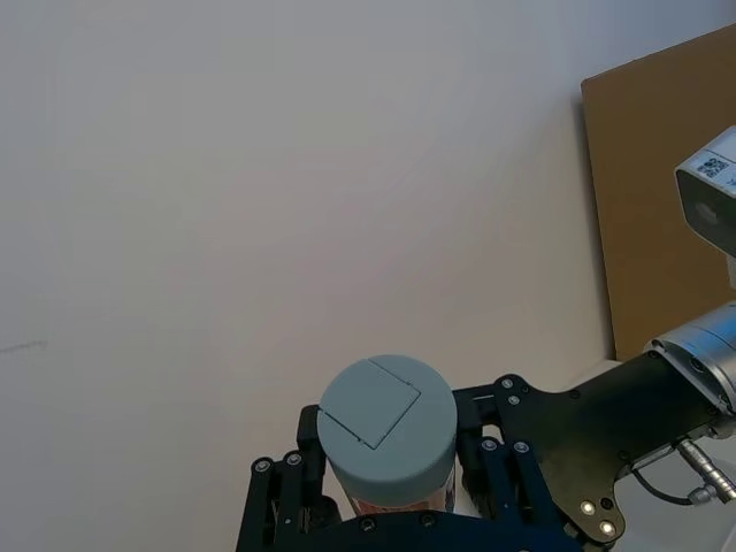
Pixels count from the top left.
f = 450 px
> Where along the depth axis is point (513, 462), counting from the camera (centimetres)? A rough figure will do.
Close to 15 centimetres.
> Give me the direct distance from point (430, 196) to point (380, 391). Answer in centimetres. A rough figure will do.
Roughly 48 centimetres.
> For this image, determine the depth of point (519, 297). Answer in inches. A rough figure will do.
It's roughly 29 inches from the lens.
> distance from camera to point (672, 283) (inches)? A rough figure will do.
29 inches, roughly.
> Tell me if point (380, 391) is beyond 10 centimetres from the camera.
Yes.
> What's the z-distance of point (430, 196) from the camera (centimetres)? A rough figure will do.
Maybe 62 centimetres.
